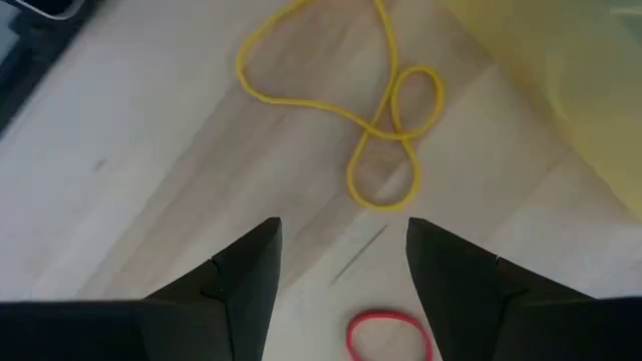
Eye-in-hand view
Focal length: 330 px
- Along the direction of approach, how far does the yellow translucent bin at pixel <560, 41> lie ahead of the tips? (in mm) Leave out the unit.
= 40
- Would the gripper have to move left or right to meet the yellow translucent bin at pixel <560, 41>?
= right
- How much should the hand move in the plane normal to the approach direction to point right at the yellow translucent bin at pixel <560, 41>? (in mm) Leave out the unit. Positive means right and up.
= 82, 62
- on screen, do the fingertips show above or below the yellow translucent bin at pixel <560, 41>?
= below
